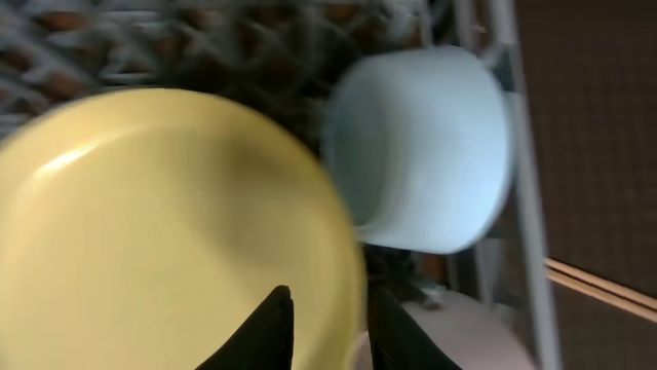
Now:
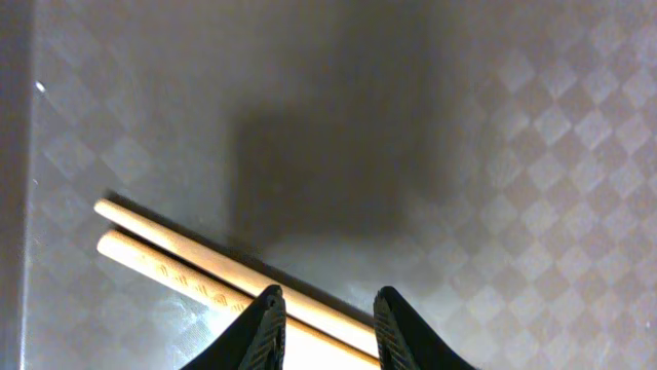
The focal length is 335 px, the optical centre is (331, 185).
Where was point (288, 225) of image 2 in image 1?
[584, 249]
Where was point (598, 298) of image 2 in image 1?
out of view
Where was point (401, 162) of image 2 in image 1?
[622, 216]
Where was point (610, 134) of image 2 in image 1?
out of view
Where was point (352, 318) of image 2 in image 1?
[618, 287]
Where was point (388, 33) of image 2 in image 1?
[604, 166]
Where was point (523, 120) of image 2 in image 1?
out of view
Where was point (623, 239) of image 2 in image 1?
out of view
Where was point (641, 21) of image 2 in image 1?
out of view
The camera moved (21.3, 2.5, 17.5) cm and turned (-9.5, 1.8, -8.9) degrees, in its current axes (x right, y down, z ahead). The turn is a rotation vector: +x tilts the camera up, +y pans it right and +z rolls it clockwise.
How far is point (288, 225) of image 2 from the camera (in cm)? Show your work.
Same point in image 1: (584, 249)
Lens distortion: small
With the camera's turn undone = (584, 249) rotated by (9.5, -1.8, 8.9) degrees = (554, 228)
Shift in x = 554 - 288 = 266 px
Pixels from centre = 554 - 331 = 223 px
Depth = (focal length × move right - pixels from centre × move ahead) / shift = (335 × 21.3 - 223 × 17.5) / 266 = (7135.5 - 3902.5) / 266 = 3233 / 266 = 12.2 cm
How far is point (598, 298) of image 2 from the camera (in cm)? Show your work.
Same point in image 1: out of view, so can't triangulate
Depth ≈ 13.3 cm
